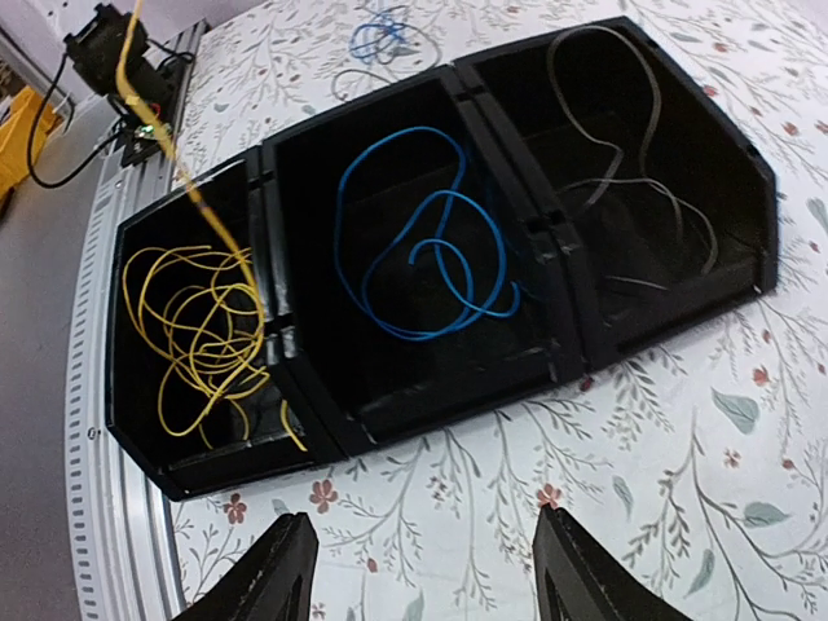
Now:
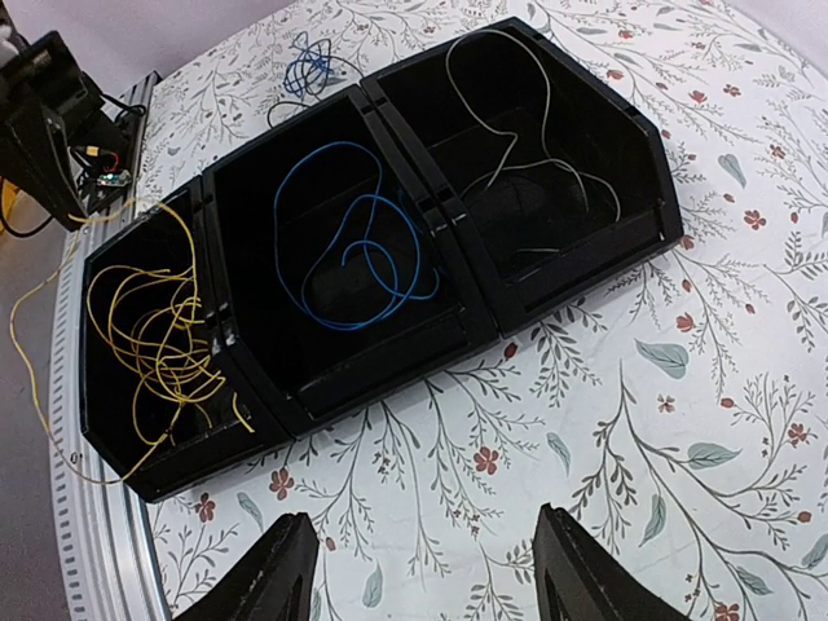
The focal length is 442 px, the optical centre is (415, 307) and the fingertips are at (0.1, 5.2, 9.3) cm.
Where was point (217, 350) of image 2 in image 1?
[274, 360]
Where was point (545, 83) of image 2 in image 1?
[652, 96]
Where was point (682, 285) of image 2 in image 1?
[762, 335]
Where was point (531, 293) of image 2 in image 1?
[624, 332]
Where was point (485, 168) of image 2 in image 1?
[574, 176]
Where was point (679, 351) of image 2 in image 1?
[751, 405]
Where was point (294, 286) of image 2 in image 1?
[354, 280]
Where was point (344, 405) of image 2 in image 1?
[410, 431]
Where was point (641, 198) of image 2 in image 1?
[740, 240]
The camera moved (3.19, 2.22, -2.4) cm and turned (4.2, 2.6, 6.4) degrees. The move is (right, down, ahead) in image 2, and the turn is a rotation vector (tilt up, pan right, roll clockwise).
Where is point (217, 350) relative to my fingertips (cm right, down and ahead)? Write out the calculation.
Match in image 1: (274, 360)
Lens distortion: small
Without the rotation = (274, 360) rotated by (-4.2, -2.6, -6.4) degrees = (258, 411)
Parallax in y = 411 - 350 = 61 px
Pixels from centre = 411 - 307 = 104 px
Depth = (focal length * move down - pixels from centre * move ahead) / parallax = (442 * 2.22 - 104 * (-2.4)) / 61 = (981.24 - (-249.6)) / 61 = 1230.84 / 61 = 20.2 cm
Right of the camera: about -9.7 cm
Down from the camera: about 2.1 cm
Offset = (right, down, depth) - fingertips = (-9.7, 2.1, 20.2) - (0.1, 5.2, 9.3) = (-9.8, -3.1, 10.9) cm
Is that point where the fingertips would close? no
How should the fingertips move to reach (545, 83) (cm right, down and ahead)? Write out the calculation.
Match in image 1: (652, 96)
Lens distortion: too large to triangulate
Depth by eye: about 25.4 cm
Right of the camera: about 8.4 cm
Down from the camera: about -14.6 cm
Offset = (right, down, depth) - fingertips = (8.4, -14.6, 25.4) - (0.1, 5.2, 9.3) = (8.3, -19.8, 16.1) cm
Is that point where the fingertips would close? no
